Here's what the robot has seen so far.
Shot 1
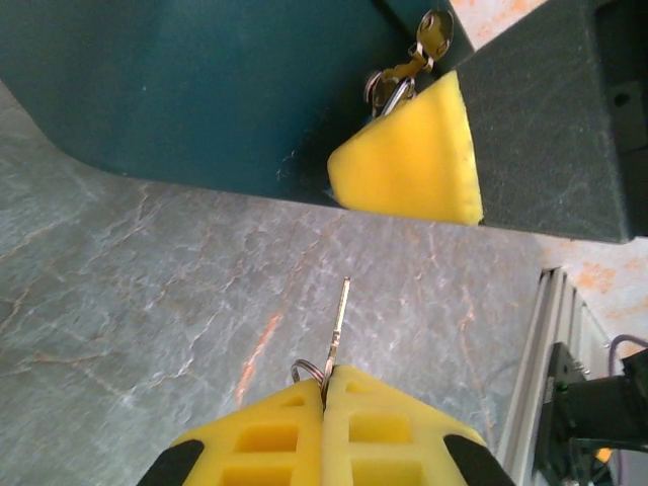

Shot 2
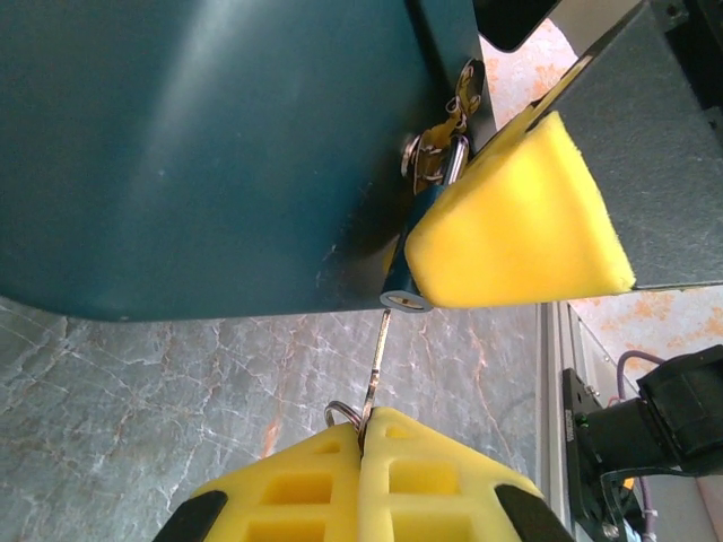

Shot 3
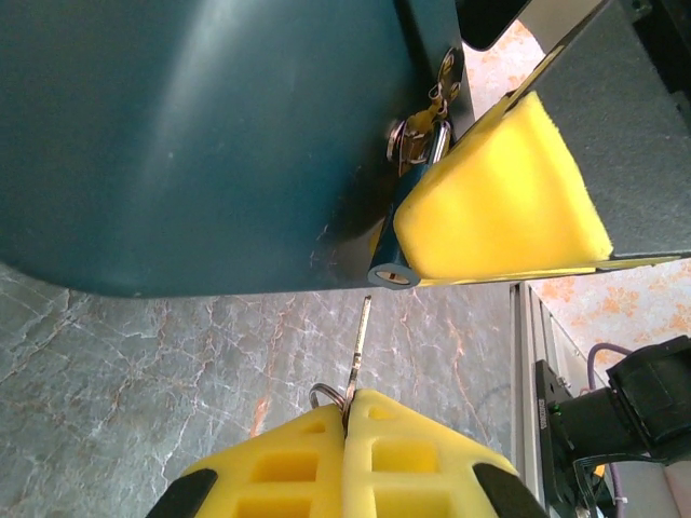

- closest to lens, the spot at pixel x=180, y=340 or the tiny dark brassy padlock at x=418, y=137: the tiny dark brassy padlock at x=418, y=137
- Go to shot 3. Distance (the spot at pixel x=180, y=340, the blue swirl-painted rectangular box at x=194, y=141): 143 mm
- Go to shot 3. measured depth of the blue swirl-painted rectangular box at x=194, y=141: 50 mm
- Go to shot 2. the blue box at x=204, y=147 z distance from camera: 48 mm
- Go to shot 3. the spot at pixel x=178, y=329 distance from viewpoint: 177 mm
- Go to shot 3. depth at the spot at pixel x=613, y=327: 675 mm
